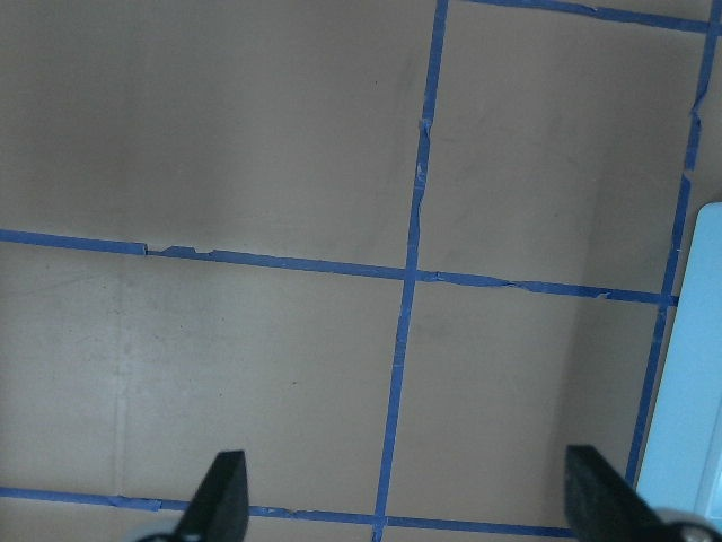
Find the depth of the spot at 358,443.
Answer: 0.493m
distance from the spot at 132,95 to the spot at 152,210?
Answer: 0.096m
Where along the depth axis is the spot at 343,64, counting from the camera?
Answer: 0.440m
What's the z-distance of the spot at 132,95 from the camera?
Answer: 0.436m
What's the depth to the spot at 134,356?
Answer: 0.471m
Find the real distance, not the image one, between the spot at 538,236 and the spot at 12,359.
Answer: 0.483m
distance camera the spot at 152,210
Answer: 0.452m
